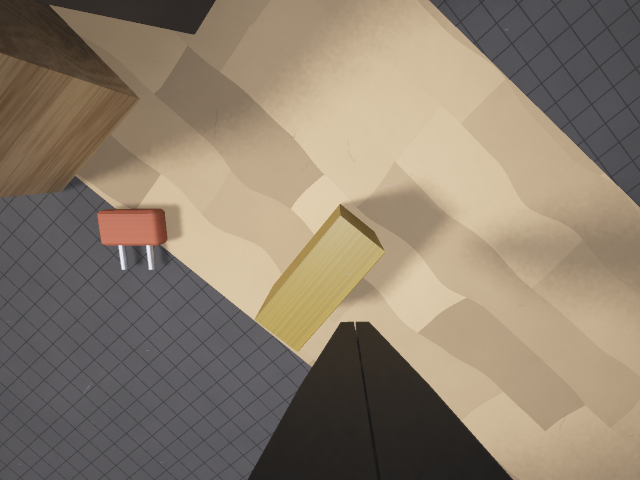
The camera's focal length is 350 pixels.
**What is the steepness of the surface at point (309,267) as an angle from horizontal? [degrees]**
0 deg

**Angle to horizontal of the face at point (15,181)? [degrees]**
90 deg

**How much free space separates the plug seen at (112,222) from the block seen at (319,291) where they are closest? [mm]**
77 millimetres

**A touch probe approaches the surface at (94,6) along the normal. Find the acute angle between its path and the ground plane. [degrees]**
0 deg

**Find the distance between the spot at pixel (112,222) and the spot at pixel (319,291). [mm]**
144 millimetres

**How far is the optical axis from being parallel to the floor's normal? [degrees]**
12 deg

